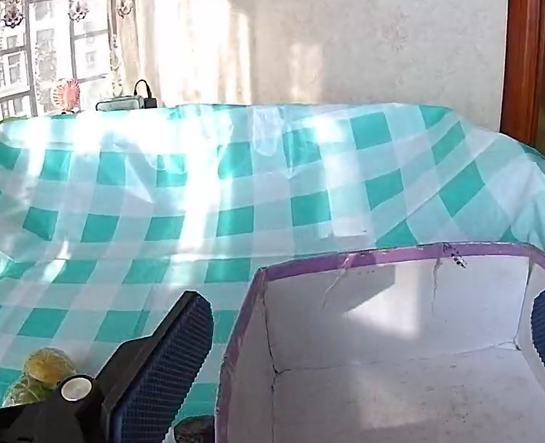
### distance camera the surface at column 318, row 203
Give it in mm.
Its depth is about 660 mm.

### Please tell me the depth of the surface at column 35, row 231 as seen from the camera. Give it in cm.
67.1 cm or so.

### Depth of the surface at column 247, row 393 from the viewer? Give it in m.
0.293 m.

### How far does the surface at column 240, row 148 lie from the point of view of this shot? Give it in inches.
That's 28.5 in.

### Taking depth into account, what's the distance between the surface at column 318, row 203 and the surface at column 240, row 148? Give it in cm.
Around 16.5 cm, point to point.

